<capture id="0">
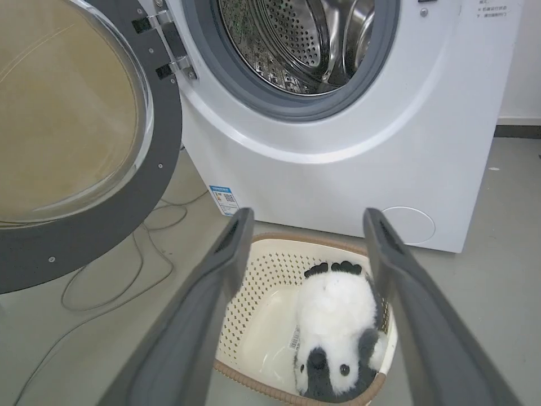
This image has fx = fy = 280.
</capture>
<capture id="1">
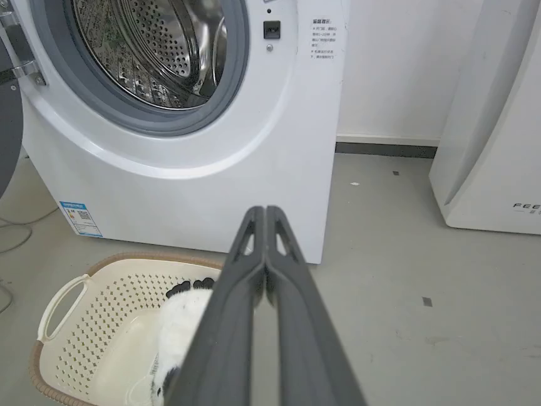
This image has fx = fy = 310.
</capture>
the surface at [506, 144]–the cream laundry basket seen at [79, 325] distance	0.836 m.
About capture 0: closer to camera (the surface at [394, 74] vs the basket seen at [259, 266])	The surface at [394, 74].
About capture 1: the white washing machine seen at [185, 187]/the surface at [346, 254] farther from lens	The surface at [346, 254].
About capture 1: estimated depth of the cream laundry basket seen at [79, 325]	0.491 m.
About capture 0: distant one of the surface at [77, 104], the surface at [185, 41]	The surface at [185, 41].
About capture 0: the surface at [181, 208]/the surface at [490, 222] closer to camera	The surface at [490, 222].
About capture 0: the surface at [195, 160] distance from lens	0.698 m.
